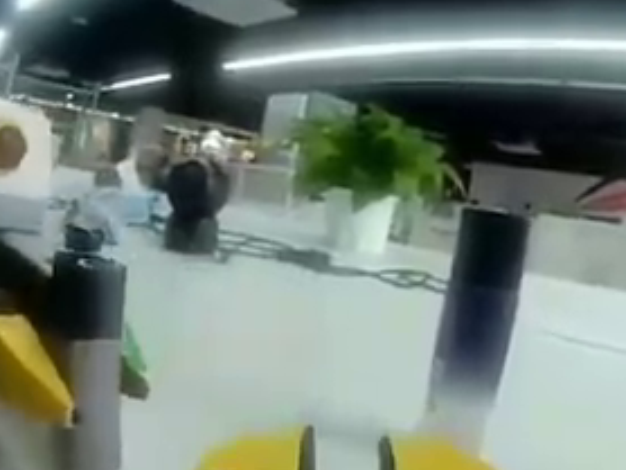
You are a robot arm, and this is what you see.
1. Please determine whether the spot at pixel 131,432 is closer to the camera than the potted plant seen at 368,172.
Yes.
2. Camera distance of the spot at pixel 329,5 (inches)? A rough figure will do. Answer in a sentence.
Relative to the camera, the spot at pixel 329,5 sits at a depth of 149 inches.
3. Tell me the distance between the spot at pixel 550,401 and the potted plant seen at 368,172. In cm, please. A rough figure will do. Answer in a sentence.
The vector from the spot at pixel 550,401 to the potted plant seen at 368,172 has a length of 71 centimetres.
